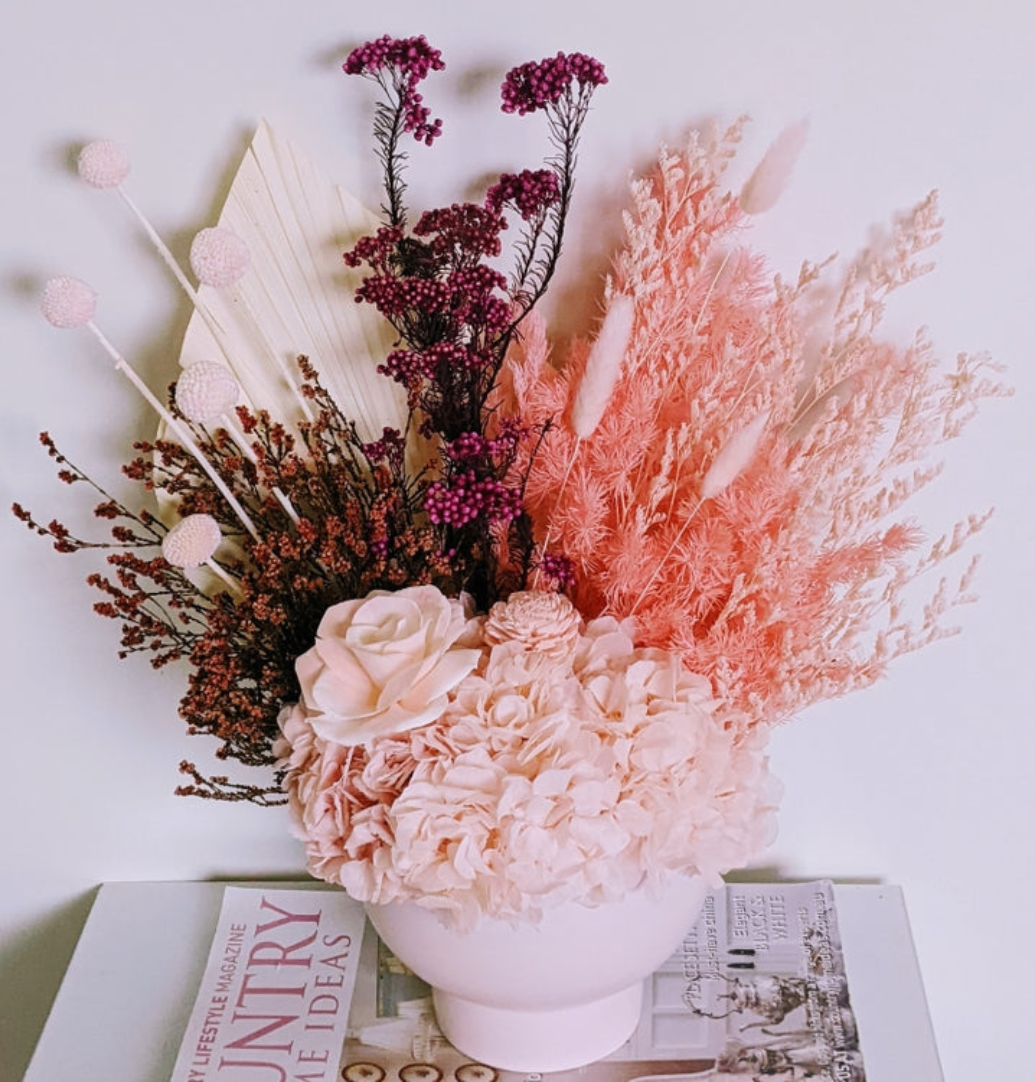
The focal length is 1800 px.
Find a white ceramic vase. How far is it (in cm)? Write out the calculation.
Location: (542, 973)
Edge pixels: (433, 987), (678, 944)
Apparent span = sqrt((678 - 433)**2 + (987 - 944)**2) = 249 px
Actual span ~ 11.2 cm
Depth = focal length * actual span / apparent span = 1800 * 11.2 / 249 = 81.0 cm
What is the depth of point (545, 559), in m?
0.789
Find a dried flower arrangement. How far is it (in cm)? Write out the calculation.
Location: (541, 528)
Edge pixels: (188, 716), (937, 225)
Apparent span = sqrt((937 - 188)**2 + (716 - 225)**2) = 896 px
Actual span ~ 39.3 cm
Depth = focal length * actual span / apparent span = 1800 * 39.3 / 896 = 79.0 cm
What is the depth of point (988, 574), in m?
0.902
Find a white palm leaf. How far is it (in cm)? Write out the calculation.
Location: (296, 292)
Edge pixels: (258, 127), (362, 436)
Apparent span = sqrt((362 - 258)**2 + (436 - 127)**2) = 326 px
Actual span ~ 15.1 cm
Depth = focal length * actual span / apparent span = 1800 * 15.1 / 326 = 83.4 cm
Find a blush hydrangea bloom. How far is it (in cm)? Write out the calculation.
Location: (535, 781)
Edge pixels: (293, 815), (764, 750)
Apparent span = sqrt((764 - 293)**2 + (815 - 750)**2) = 475 px
Actual span ~ 20.0 cm
Depth = focal length * actual span / apparent span = 1800 * 20.0 / 475 = 75.8 cm
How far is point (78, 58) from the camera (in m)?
0.816
